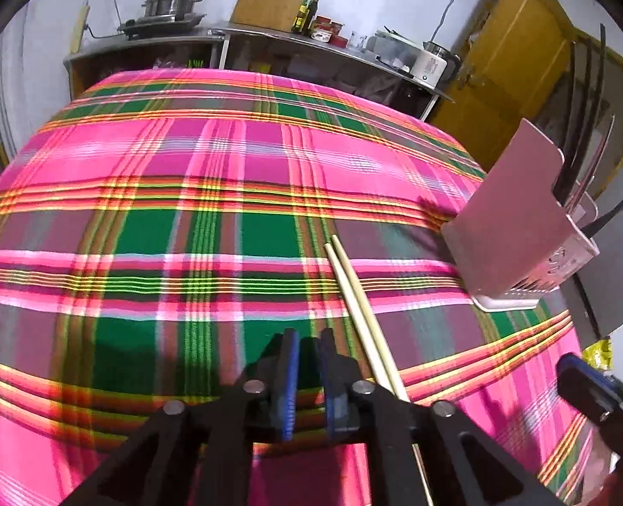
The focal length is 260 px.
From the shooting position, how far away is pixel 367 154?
10.68 inches

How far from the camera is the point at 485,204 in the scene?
0.19m

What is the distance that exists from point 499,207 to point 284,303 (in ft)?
0.61

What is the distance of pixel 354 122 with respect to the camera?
12.79 inches

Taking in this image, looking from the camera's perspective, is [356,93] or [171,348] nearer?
[171,348]

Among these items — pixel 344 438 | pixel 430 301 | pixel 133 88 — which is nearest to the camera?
pixel 344 438

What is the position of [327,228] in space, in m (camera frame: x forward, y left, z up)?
(0.183, -0.011, 0.017)

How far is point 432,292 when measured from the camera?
0.579 feet

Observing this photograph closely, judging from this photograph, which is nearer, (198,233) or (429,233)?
(198,233)

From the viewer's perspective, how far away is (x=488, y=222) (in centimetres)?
18.4

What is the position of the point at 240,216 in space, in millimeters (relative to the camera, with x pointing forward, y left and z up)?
(166, 46, 24)

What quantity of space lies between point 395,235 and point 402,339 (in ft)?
0.29

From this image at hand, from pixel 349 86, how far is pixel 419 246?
1450mm

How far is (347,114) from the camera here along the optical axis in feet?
1.15

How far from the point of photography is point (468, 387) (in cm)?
13.7

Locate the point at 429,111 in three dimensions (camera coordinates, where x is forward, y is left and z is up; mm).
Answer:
(1132, -618, 760)

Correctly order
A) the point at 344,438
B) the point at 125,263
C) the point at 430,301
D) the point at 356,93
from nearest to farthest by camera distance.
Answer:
the point at 344,438
the point at 125,263
the point at 430,301
the point at 356,93

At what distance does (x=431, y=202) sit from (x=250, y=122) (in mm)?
210

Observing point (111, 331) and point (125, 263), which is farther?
point (125, 263)

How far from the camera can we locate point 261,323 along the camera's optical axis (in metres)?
0.13

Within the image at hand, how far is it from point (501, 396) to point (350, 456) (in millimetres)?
135

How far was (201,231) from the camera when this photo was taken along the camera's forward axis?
0.492 feet

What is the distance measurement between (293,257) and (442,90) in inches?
56.76
